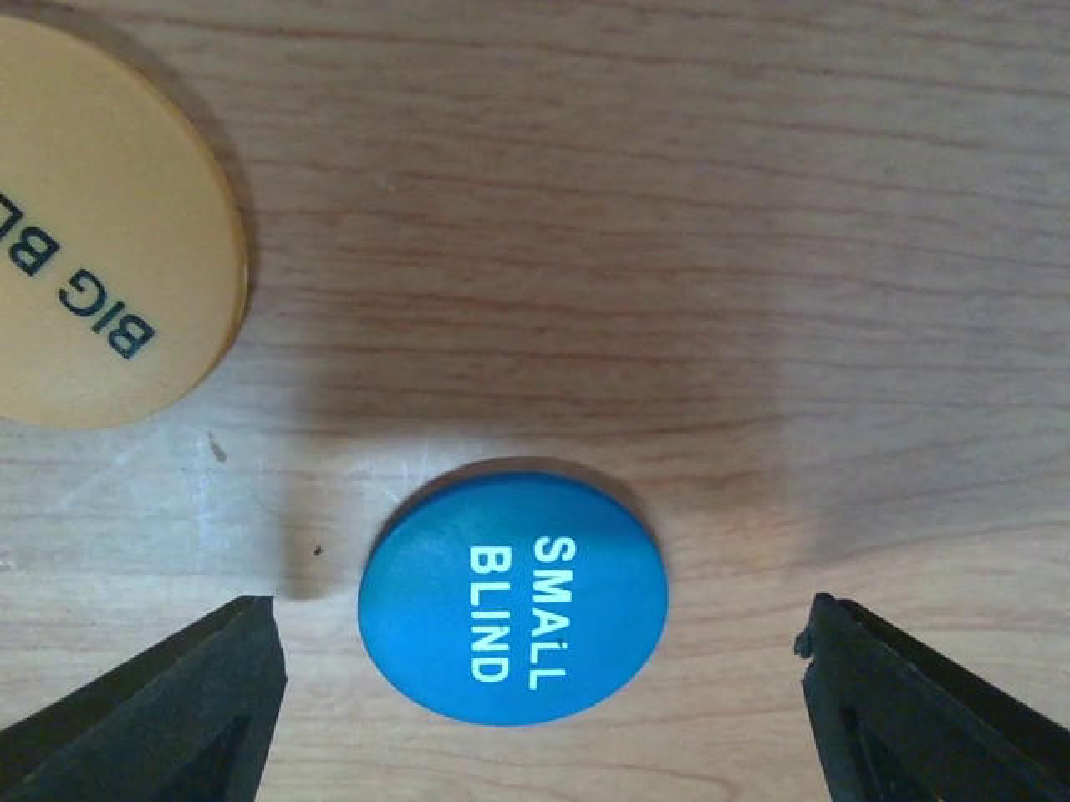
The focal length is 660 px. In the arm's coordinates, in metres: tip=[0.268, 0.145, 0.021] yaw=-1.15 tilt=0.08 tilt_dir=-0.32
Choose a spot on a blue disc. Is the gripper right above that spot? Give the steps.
Blue disc: pixel (514, 605)
Where the gripper would land: (541, 599)
Offset right in the image: about -0.004 m
Offset up in the image: about -0.001 m
Image right, in the arm's axes = (cos(yaw), sin(yaw)) = (cos(-1.15), sin(-1.15)) = (0.408, -0.913)
Image up, in the arm's axes = (-sin(yaw), cos(yaw)) = (0.913, 0.408)
Move = offset right * image right + offset up * image up = -0.004 * (0.408, -0.913) + (-0.001) * (0.913, 0.408) = (-0.003, 0.003) m
Goal = tip + move = (0.268, 0.145) + (-0.003, 0.003) = (0.265, 0.148) m
Length of the move = sqrt((-0.003)^2 + 0.003^2) = 0.004 m
Lined up (within 0.02 m)? 0.004 < 0.02, so yes
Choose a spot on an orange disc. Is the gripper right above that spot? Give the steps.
Orange disc: pixel (124, 268)
Where the gripper would land: (541, 599)
Offset right in the image: about -0.051 m
Offset up in the image: about 0.052 m
Image right, in the arm's axes = (cos(yaw), sin(yaw)) = (cos(-1.15), sin(-1.15)) = (0.408, -0.913)
Image up, in the arm's axes = (-sin(yaw), cos(yaw)) = (0.913, 0.408)
Move = offset right * image right + offset up * image up = -0.051 * (0.408, -0.913) + 0.052 * (0.913, 0.408) = (0.027, 0.068) m
Goal = tip + move = (0.268, 0.145) + (0.027, 0.068) = (0.295, 0.213) m
Length of the move = sqrt(0.027^2 + 0.068^2) = 0.073 m
Lined up (within 0.02 m)? 0.073 >= 0.02, so no
